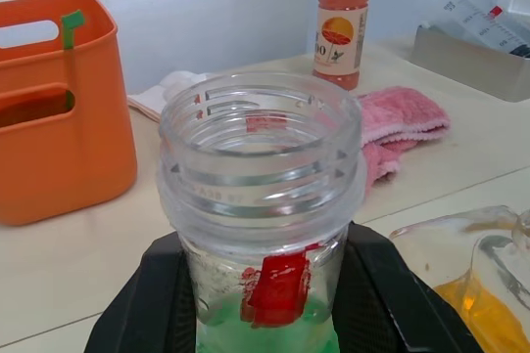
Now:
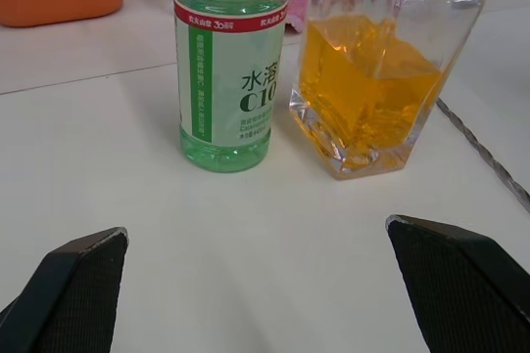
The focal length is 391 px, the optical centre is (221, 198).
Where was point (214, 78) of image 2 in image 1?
out of view
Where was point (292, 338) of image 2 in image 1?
out of view
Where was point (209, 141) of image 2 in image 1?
out of view
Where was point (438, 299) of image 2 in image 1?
on the gripper
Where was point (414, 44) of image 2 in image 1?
out of view
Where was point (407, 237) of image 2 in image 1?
on the gripper
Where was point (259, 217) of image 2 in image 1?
out of view
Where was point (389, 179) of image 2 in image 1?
out of view
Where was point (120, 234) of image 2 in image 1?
on the gripper
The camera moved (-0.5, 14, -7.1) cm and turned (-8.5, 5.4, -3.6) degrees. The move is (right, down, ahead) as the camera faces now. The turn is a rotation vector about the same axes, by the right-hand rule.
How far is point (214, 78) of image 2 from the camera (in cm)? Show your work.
Match in image 1: out of view, so can't triangulate
Depth by eye: about 21.3 cm
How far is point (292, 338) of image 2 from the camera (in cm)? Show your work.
Match in image 1: out of view, so can't triangulate
Depth by eye: about 17.8 cm
